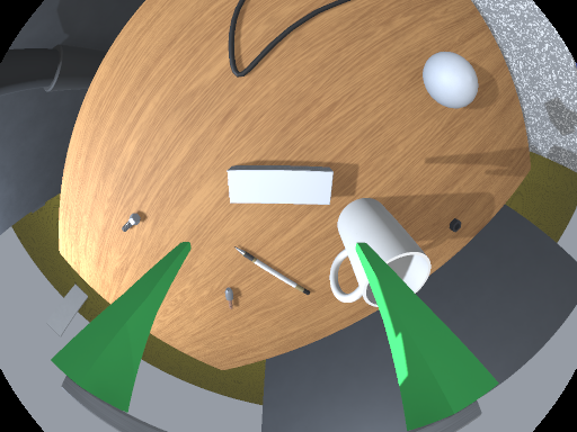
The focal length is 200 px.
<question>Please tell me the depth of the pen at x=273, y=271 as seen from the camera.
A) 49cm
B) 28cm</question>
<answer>B)</answer>
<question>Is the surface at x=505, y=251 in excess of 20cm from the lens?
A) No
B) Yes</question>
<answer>B)</answer>
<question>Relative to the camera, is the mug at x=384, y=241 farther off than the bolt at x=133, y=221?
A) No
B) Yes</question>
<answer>A)</answer>
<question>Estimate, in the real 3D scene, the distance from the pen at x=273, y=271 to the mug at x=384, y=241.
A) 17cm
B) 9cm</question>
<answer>A)</answer>
